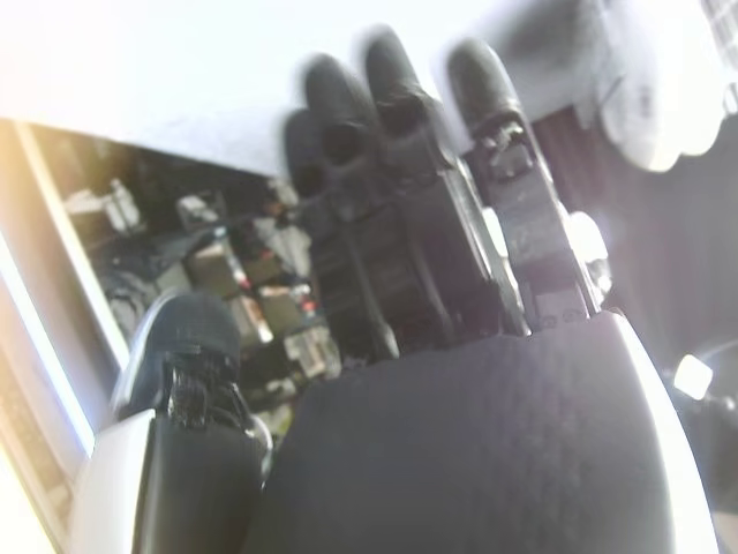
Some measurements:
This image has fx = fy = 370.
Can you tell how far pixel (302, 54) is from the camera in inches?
approx. 9.7 inches
